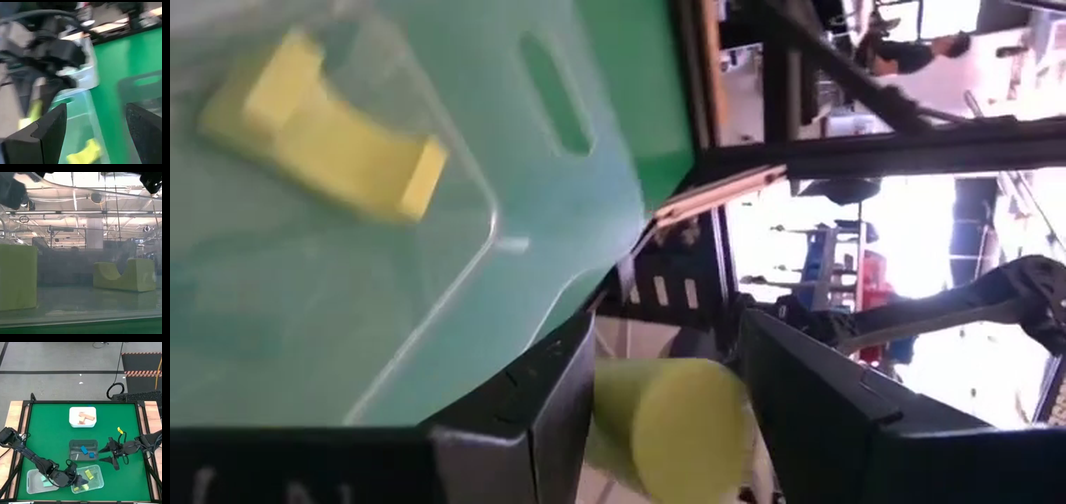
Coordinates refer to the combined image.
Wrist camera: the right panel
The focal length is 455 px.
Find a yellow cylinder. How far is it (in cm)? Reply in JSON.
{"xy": [667, 426], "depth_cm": 7.8}
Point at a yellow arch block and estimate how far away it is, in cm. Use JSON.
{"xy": [325, 127], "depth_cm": 15.0}
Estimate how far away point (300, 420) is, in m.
0.162
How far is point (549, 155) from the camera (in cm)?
28.4
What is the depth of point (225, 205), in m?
0.140
